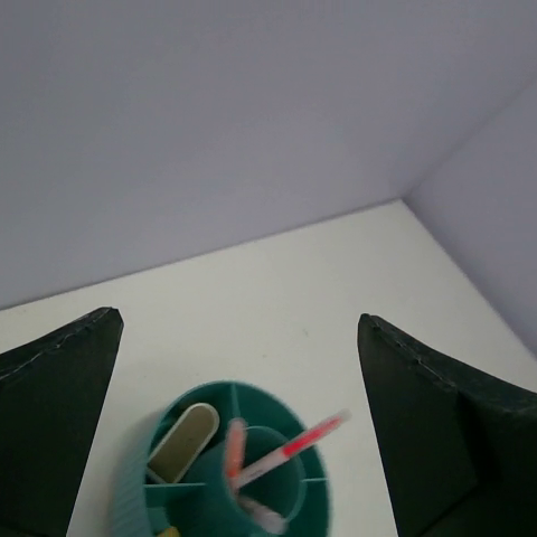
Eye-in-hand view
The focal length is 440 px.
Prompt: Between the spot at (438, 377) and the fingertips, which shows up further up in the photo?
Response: The fingertips.

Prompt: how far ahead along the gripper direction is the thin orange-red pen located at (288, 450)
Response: 1.4 centimeters.

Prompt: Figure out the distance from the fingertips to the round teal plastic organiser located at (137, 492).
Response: 17.7 centimeters.

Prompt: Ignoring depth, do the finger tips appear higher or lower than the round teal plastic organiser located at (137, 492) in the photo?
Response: Higher.

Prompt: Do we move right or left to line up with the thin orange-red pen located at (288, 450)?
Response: Right.

